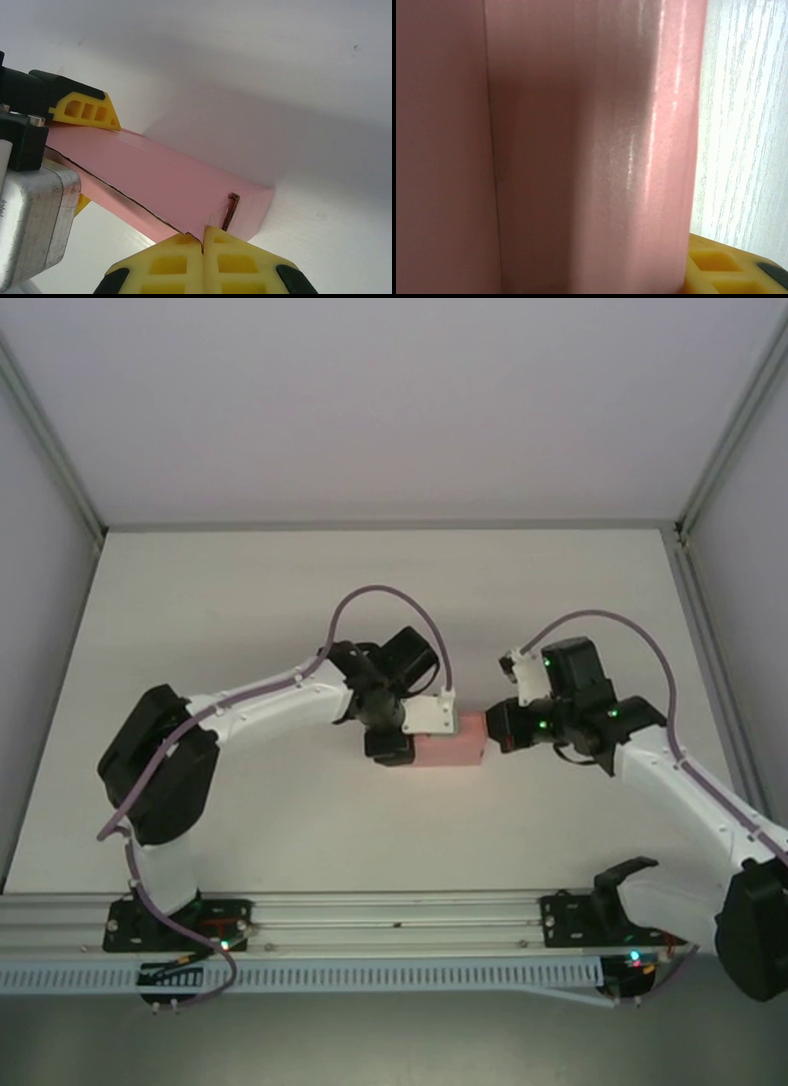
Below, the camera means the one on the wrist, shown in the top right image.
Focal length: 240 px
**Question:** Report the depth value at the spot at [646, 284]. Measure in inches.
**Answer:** 2.1 inches, roughly.

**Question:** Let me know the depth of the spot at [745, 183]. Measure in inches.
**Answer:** That's 5.6 inches.

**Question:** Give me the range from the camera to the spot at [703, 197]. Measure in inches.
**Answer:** 5.8 inches, roughly.

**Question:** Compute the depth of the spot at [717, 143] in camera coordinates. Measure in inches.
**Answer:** Depth: 5.5 inches.

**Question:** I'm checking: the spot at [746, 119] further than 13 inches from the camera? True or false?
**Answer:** false

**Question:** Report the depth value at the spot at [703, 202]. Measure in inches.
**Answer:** Close to 5.8 inches.

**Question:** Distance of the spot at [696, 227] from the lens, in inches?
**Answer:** Roughly 5.9 inches.

